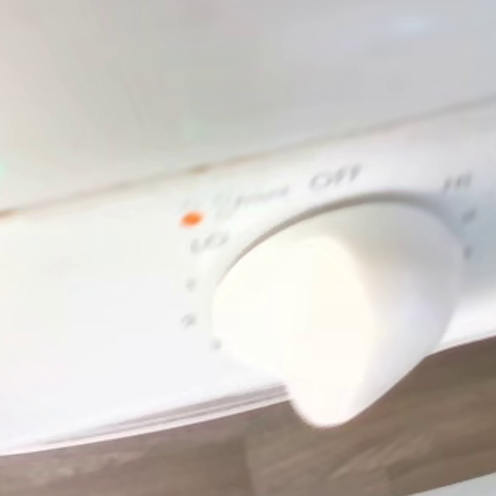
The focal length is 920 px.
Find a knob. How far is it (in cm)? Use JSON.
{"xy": [338, 301], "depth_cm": 16.0}
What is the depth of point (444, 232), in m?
0.17
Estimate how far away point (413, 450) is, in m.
1.05
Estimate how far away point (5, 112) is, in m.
0.13
